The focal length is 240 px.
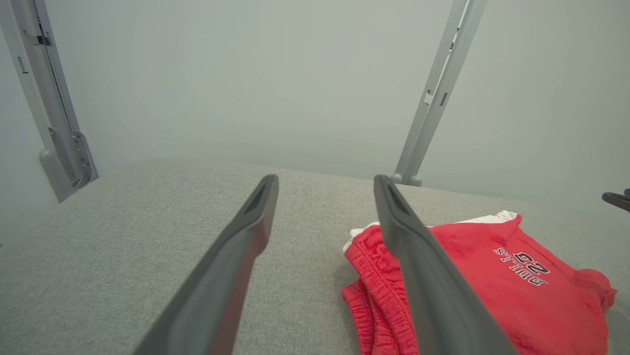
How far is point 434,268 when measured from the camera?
66 millimetres

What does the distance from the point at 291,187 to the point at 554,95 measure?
768 mm

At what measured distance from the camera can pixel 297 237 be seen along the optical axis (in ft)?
0.922

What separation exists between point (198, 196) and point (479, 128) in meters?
0.735

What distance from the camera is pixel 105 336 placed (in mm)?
171

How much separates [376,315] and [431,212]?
230 mm

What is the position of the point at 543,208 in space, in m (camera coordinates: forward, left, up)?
(0.455, -0.447, -0.075)

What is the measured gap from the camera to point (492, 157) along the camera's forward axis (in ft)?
2.368

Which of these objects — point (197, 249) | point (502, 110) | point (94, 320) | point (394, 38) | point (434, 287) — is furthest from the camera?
point (502, 110)

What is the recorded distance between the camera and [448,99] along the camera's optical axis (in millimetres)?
640

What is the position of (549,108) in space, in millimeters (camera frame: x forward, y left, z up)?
(643, -653, 173)

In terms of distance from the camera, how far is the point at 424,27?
21.79 inches

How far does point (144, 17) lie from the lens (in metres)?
0.544

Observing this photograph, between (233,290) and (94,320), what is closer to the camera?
(233,290)

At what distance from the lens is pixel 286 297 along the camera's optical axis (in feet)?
0.716

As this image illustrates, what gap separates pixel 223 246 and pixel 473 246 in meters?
0.323

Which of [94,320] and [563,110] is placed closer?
[94,320]

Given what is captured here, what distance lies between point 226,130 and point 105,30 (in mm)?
366

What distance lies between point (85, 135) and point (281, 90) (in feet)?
2.022

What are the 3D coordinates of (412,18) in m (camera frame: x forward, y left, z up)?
(0.542, -0.222, 0.347)

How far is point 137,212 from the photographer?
0.286 meters

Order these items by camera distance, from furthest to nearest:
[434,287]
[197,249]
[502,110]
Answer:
[502,110]
[197,249]
[434,287]

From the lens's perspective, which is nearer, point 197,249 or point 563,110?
point 197,249
